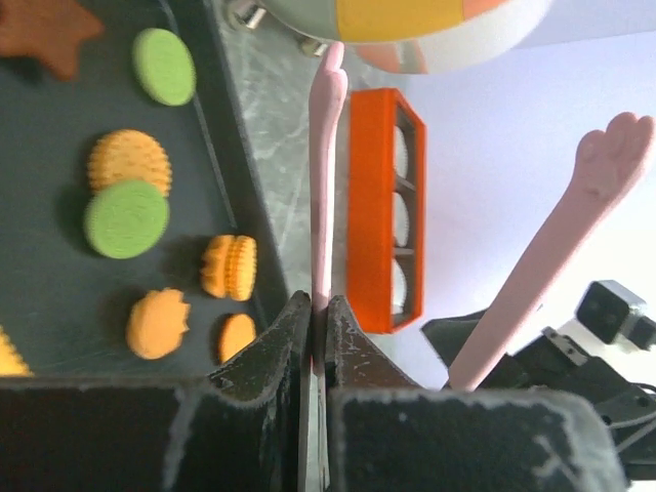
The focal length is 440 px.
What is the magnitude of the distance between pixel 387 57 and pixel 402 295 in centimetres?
45.0

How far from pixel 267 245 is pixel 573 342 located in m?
0.26

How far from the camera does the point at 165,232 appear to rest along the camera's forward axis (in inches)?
11.16

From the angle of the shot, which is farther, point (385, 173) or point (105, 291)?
point (385, 173)

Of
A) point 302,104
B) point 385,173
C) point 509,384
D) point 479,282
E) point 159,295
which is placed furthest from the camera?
point 479,282

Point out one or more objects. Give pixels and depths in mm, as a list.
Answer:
- orange box (371, 206): 562 mm

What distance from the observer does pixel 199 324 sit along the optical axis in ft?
1.03

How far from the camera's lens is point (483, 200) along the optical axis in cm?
82.3

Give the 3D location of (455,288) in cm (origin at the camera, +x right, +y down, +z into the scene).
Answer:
(24.0, 8.0, 82.5)

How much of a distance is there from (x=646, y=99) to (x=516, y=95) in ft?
0.70

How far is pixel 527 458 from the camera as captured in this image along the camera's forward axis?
3.0cm

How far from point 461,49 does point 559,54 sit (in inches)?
23.68

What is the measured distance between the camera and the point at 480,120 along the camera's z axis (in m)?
0.84

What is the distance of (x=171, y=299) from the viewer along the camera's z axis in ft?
0.87

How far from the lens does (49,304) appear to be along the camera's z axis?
0.702 feet

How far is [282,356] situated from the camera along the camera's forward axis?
0.297ft

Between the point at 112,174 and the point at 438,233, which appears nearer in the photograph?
the point at 112,174

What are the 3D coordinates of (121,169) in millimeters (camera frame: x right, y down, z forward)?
(-109, -40, 236)
